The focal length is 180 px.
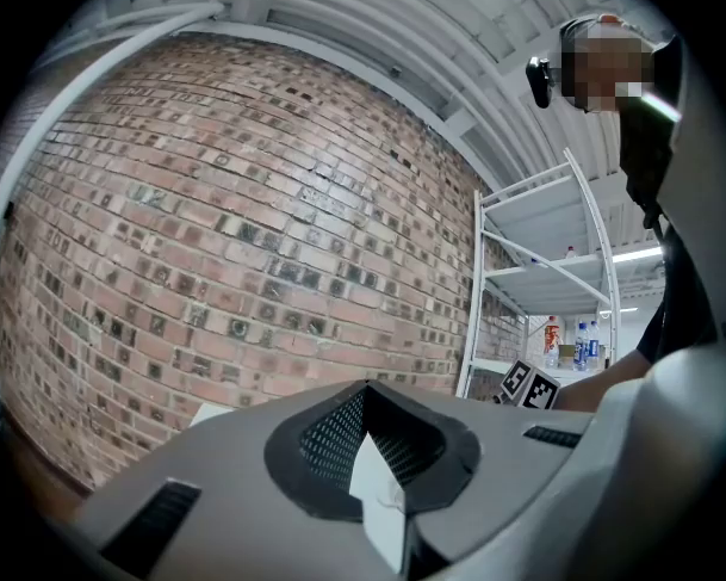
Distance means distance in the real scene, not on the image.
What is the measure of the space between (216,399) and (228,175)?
0.616 m

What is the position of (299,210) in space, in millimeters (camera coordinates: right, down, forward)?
(-191, -239, 497)

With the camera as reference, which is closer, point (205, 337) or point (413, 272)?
point (205, 337)

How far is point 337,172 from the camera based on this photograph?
0.566 metres

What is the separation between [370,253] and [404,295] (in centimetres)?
19.9

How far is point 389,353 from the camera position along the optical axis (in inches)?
23.37

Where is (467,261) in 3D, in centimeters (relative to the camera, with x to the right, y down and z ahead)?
(55.9, -15.1, 86.8)

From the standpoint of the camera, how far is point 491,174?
1.295 meters

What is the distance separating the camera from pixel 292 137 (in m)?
0.495

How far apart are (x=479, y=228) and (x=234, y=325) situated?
1.155 m

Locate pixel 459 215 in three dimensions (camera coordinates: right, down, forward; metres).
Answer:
(0.539, -0.420, 0.883)

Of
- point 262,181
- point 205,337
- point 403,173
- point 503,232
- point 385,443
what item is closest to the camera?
point 385,443

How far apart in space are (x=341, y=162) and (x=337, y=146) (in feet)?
0.281

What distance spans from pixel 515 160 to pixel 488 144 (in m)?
0.272

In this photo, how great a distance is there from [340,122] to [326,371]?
0.952 meters

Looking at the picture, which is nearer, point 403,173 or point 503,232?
point 403,173

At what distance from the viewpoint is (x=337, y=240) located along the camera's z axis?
0.545m

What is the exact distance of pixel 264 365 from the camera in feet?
1.375

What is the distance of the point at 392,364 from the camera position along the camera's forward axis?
1.961ft

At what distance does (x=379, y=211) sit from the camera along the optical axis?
629 mm

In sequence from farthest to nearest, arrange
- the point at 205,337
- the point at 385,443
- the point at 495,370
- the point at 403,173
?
1. the point at 403,173
2. the point at 495,370
3. the point at 205,337
4. the point at 385,443

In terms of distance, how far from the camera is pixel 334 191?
55.4 centimetres

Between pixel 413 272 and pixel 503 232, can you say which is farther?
pixel 503 232
